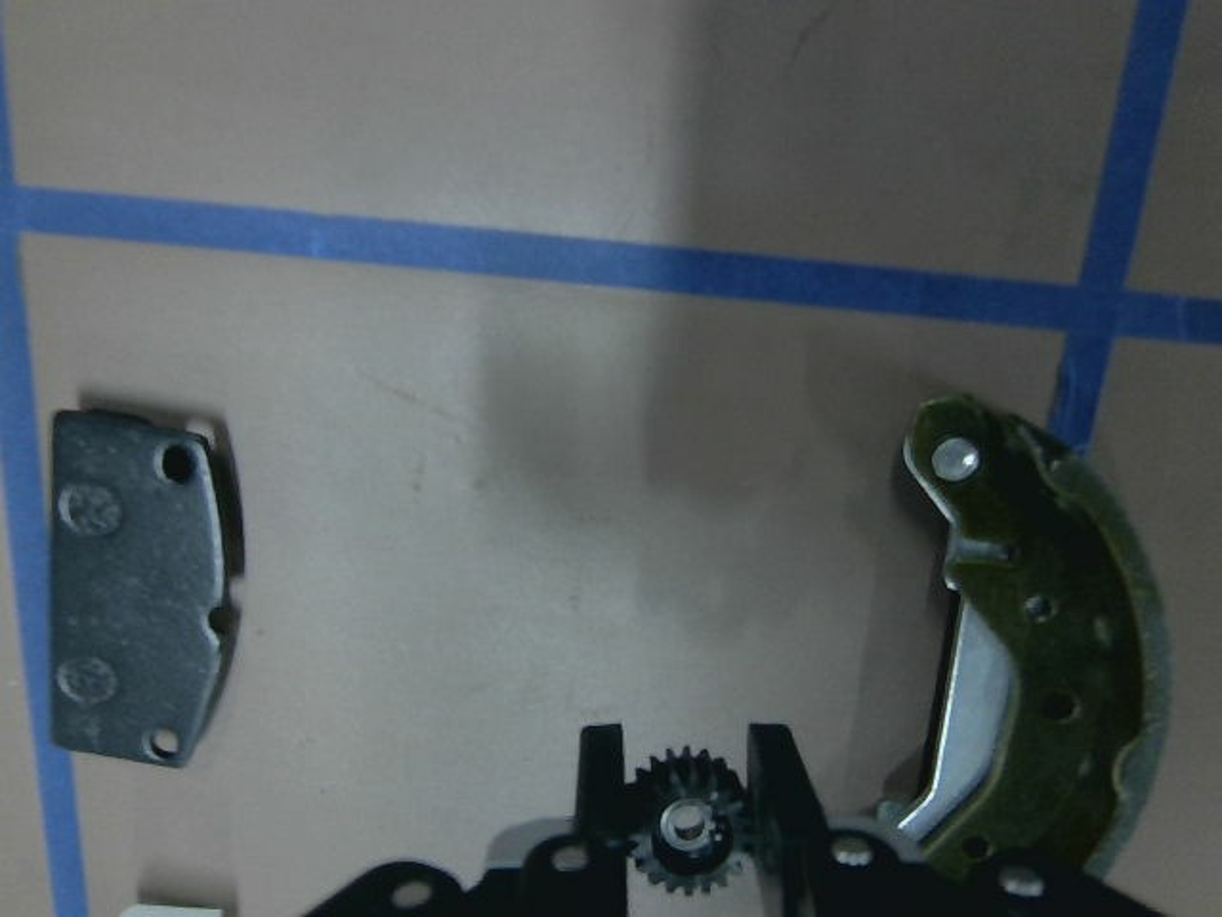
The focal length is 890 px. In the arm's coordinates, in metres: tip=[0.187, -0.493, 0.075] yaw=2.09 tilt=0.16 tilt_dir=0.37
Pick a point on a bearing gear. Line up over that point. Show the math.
Bearing gear: pixel (690, 841)
Where the gripper would land: (684, 779)
Gap right in the picture: about 0.000 m
Gap up in the picture: about 0.000 m
Picture right, in the arm's axes = (cos(yaw), sin(yaw)) = (cos(2.09), sin(2.09)) = (-0.496, 0.868)
Picture up, in the arm's axes = (-sin(yaw), cos(yaw)) = (-0.868, -0.496)
Move = gap right * picture right + gap up * picture up = 0.000 * (-0.496, 0.868) + 0.000 * (-0.868, -0.496) = (0.000, 0.000) m
Goal = tip + move = (0.187, -0.493) + (0.000, 0.000) = (0.187, -0.493) m
Distance to move = sqrt(0.000^2 + 0.000^2) = 0.000 m
Lined up before the move (within 0.02 m)? 0.000 < 0.02, so yes
